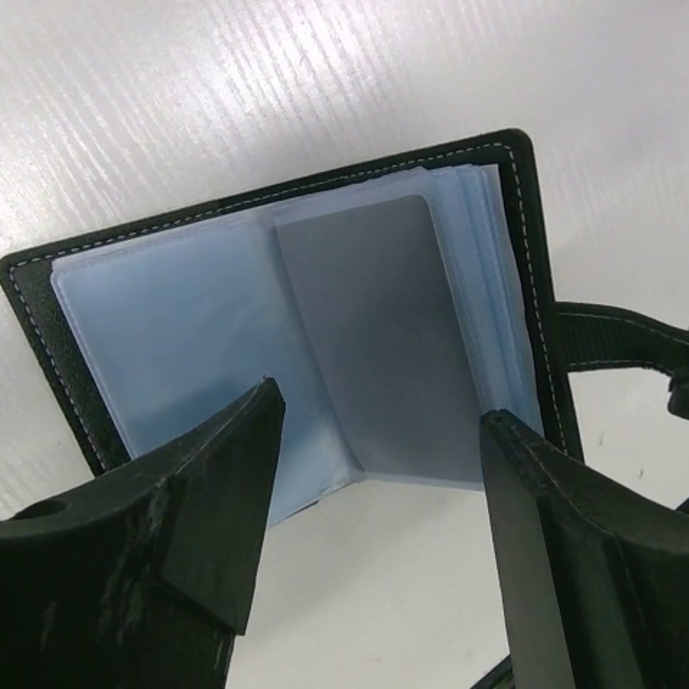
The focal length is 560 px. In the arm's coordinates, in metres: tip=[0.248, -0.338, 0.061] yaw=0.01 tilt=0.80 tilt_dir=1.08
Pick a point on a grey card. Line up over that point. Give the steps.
Grey card: pixel (372, 330)
Where the gripper would land: (346, 398)
Gap right in the picture ~ 0.003 m
Gap up in the picture ~ 0.022 m
Picture right, in the arm's axes = (cos(yaw), sin(yaw)) = (cos(0.01), sin(0.01)) = (1.000, 0.010)
Picture up, in the arm's axes = (-sin(yaw), cos(yaw)) = (-0.010, 1.000)
Move = gap right * picture right + gap up * picture up = 0.003 * (1.000, 0.010) + 0.022 * (-0.010, 1.000) = (0.003, 0.022) m
New position = tip + move = (0.248, -0.338) + (0.003, 0.022) = (0.251, -0.316) m
Distance to move = sqrt(0.003**2 + 0.022**2) = 0.022 m
Already lined up (within 0.02 m)? 0.022 >= 0.02, so no
